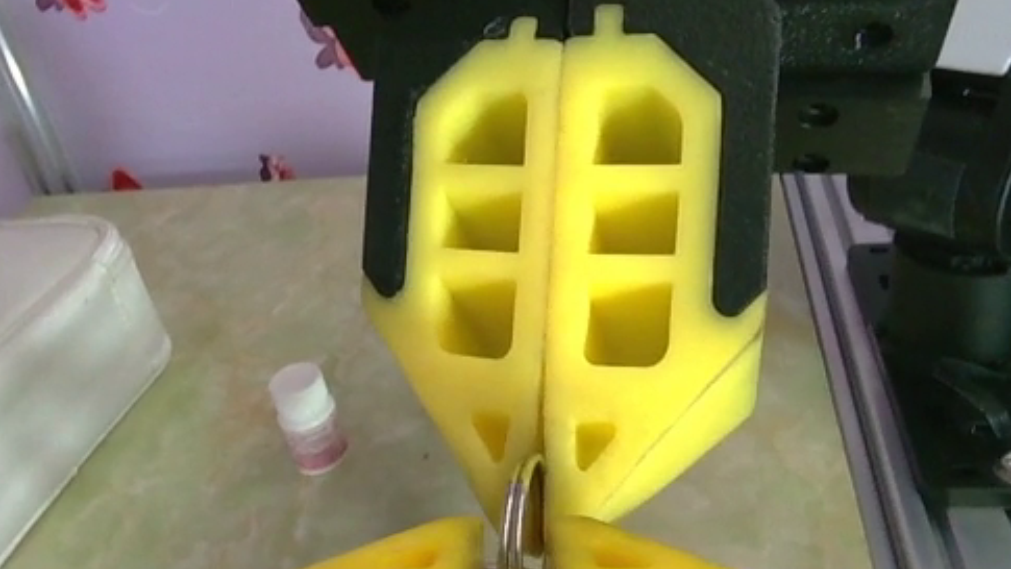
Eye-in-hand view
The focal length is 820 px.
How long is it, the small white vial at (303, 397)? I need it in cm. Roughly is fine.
~6 cm
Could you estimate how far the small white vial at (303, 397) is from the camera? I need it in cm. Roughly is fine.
~39 cm
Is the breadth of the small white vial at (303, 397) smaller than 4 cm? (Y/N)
Y
